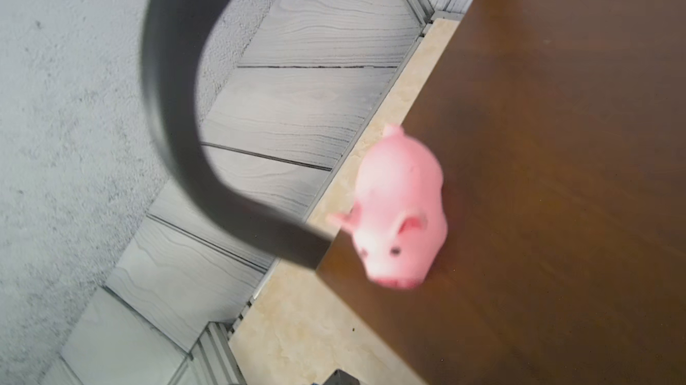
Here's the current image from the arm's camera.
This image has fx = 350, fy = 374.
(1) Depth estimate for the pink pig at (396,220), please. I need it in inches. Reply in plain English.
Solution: From the lens, the pink pig at (396,220) is about 4.0 in away.
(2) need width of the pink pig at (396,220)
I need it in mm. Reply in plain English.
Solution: For the pink pig at (396,220), the width is 33 mm.
